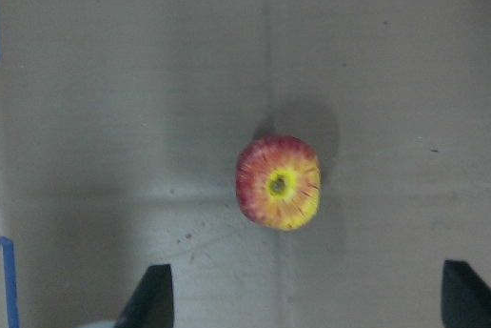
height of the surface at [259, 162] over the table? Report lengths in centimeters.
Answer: 6
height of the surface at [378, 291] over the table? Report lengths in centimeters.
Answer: 0
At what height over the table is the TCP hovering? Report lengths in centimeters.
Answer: 21
